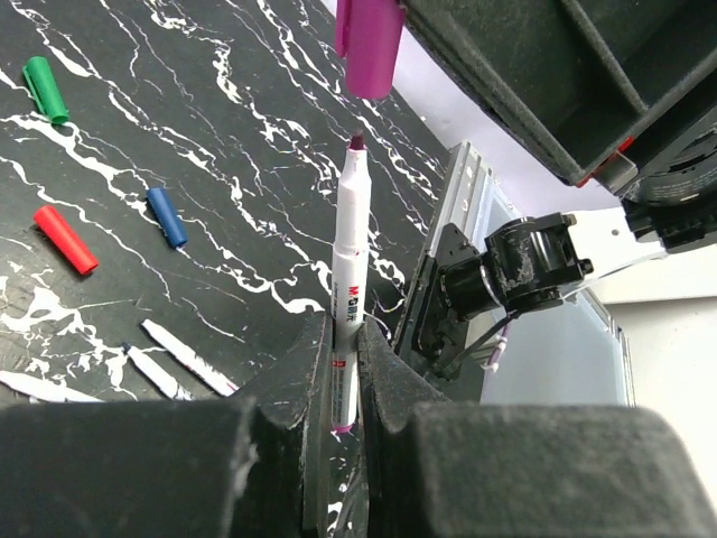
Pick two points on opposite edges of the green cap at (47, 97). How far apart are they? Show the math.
Actual size ≈ 4.2 cm
Edge pixels: (32, 59), (57, 123)
Apparent size = √((57 − 32)² + (123 − 59)²) = 69 px
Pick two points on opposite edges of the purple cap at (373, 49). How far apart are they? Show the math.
Actual size ≈ 1.4 cm
Edge pixels: (337, 49), (398, 49)
Apparent size = 398 − 337 = 61 px
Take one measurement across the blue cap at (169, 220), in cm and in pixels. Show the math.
Actual size ≈ 4.3 cm
Edge pixels: (153, 188), (181, 244)
Apparent size = √((181 − 153)² + (244 − 188)²) = 63 px
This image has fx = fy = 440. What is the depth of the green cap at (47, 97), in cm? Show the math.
Distance = focal length × actual size / apparent size = 440 × 4.2 / 69 = 26.8 cm
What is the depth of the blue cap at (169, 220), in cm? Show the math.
Distance = focal length × actual size / apparent size = 440 × 4.3 / 63 = 30.0 cm
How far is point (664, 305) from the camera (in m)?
0.905
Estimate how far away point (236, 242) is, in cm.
34.0
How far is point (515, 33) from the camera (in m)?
0.095
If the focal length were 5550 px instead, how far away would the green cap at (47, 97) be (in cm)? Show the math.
Distance = focal length × actual size / apparent size = 5550 × 4.2 / 69 = 337.8 cm
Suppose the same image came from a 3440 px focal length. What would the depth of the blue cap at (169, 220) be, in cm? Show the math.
Distance = focal length × actual size / apparent size = 3440 × 4.3 / 63 = 234.8 cm
